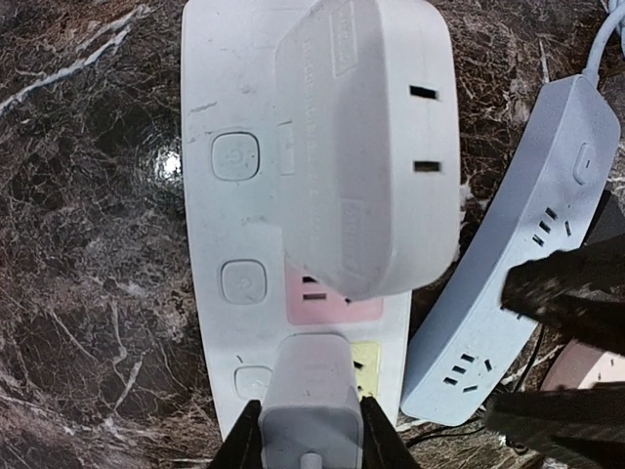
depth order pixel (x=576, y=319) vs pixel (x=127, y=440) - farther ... pixel (x=127, y=440)
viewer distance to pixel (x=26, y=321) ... 14.3 centimetres
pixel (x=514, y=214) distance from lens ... 11.8 centimetres
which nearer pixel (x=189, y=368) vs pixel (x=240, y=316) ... pixel (x=240, y=316)
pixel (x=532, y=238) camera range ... 11.5 centimetres
